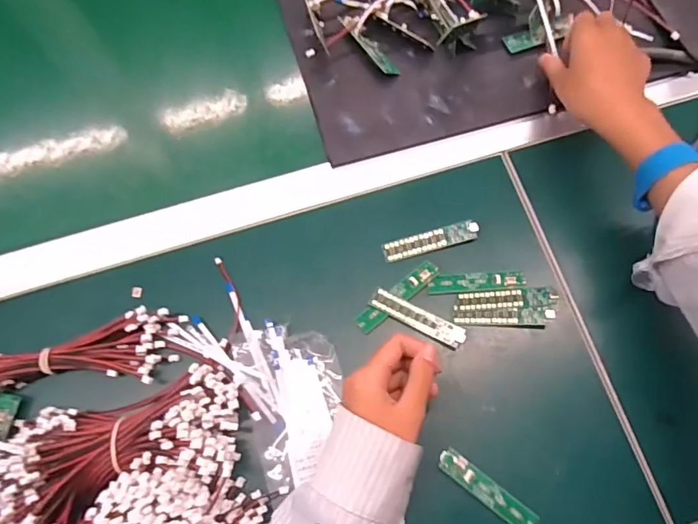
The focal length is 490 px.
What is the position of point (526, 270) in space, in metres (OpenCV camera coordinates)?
(0.152, 0.008, 0.403)

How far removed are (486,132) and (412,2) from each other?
15.2cm

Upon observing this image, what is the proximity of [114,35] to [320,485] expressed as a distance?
0.856 m

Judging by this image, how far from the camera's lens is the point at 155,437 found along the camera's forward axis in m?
0.353

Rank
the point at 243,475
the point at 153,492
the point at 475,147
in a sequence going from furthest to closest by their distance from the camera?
the point at 475,147 → the point at 243,475 → the point at 153,492

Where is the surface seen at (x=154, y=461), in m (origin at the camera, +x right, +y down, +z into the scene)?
(-0.134, 0.140, 0.349)

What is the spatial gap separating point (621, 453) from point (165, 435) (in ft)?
1.114

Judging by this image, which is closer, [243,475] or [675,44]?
[243,475]

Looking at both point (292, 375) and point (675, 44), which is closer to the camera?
point (292, 375)

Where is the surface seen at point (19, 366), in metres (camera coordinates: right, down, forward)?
(-0.251, 0.082, 0.401)

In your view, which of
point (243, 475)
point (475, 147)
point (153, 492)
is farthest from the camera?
point (475, 147)

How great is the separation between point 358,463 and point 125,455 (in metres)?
0.171

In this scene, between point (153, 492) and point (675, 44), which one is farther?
point (675, 44)

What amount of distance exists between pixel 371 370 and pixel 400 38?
0.337 m

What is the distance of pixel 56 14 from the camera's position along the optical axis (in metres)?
0.809

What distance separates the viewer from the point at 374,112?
1.543ft

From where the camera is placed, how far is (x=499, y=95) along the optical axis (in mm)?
461

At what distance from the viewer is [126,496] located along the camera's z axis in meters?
0.326

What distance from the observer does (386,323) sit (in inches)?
15.80

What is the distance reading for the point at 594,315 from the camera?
0.446 m

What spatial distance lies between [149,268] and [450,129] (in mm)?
294

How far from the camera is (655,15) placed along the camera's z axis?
466 millimetres

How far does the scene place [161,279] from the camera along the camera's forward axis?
1.427 feet
